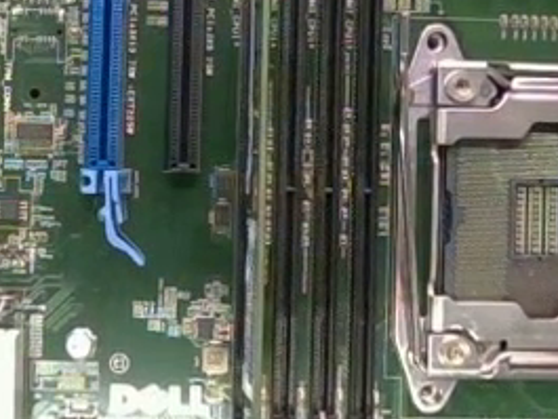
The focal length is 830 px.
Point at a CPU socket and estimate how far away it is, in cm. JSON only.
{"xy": [544, 253], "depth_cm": 22.0}
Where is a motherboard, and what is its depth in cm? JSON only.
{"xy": [337, 47], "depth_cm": 22.1}
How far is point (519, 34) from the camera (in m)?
0.224
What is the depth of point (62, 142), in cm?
22.1
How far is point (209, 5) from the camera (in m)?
0.223
